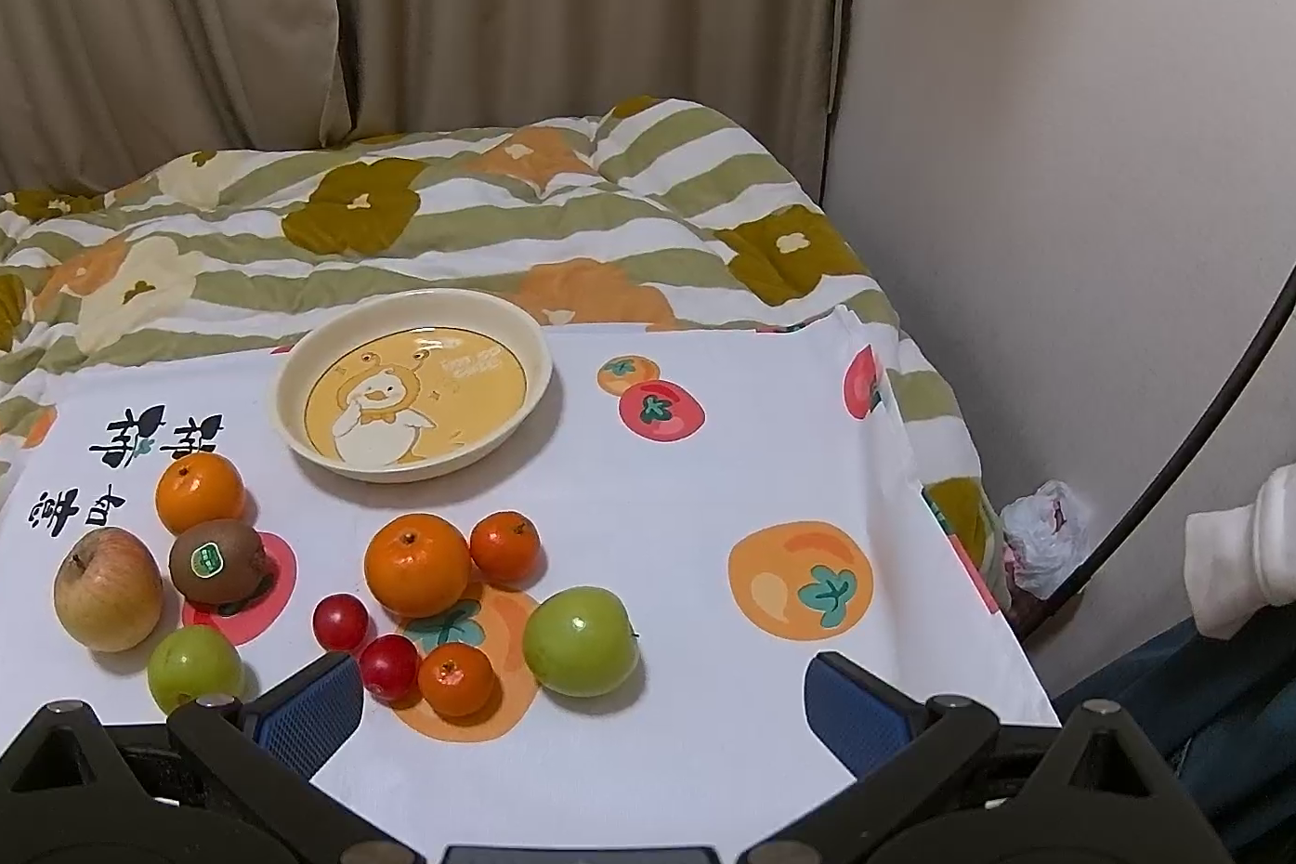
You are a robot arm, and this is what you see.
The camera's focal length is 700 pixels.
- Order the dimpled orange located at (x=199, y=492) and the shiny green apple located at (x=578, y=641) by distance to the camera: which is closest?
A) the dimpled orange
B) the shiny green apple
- B) the shiny green apple
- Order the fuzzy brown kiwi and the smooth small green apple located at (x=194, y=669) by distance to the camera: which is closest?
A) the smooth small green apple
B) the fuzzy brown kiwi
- A) the smooth small green apple
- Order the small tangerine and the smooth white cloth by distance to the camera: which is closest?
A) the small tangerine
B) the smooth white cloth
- A) the small tangerine
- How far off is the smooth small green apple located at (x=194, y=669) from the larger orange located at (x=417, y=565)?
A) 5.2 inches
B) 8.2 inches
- A) 5.2 inches
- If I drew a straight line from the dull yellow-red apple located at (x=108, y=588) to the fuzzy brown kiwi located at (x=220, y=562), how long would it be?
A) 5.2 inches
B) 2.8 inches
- B) 2.8 inches
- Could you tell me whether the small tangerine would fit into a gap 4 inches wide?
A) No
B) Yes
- B) Yes
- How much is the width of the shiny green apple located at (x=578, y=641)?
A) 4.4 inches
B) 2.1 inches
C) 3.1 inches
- B) 2.1 inches
